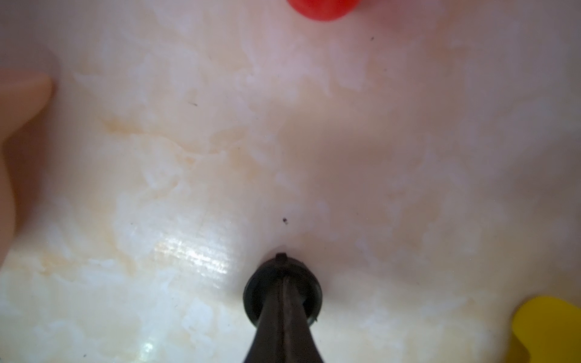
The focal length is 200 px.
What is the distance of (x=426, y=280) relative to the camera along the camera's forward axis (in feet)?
0.324

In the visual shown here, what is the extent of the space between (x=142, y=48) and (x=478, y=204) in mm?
161

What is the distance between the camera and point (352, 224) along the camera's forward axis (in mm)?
95

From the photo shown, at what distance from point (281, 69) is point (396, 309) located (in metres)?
0.120

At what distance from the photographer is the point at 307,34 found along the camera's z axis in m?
0.083

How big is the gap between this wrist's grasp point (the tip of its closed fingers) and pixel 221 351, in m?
0.048

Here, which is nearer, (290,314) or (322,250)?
(290,314)

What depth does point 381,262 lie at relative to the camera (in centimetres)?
9.8

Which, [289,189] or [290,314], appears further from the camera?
[289,189]

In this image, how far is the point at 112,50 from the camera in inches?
3.35

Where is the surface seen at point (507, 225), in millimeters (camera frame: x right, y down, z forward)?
(105, 22, 95)

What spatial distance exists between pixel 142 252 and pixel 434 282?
0.141 meters

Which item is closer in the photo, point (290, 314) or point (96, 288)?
point (290, 314)

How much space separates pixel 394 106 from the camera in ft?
0.287

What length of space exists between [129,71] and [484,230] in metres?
0.173

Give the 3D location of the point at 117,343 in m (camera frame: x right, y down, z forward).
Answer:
(-0.085, 0.081, 0.104)

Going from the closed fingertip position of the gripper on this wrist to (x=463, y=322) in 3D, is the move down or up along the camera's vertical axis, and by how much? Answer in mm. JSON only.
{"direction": "down", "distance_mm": 18}

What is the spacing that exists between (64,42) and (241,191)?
0.093 m

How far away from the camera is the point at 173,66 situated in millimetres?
86

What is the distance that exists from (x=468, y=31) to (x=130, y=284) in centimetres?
18.5

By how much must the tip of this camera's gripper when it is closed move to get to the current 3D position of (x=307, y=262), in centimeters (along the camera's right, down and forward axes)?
(1.1, -1.1, 0.2)

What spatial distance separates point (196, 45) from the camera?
3.33 inches

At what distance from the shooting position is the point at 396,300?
0.100 meters

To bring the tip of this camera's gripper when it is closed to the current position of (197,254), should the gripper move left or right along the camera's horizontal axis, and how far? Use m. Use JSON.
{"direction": "left", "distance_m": 0.041}

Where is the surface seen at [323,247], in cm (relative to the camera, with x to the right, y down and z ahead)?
(1.9, 3.2, 9.7)
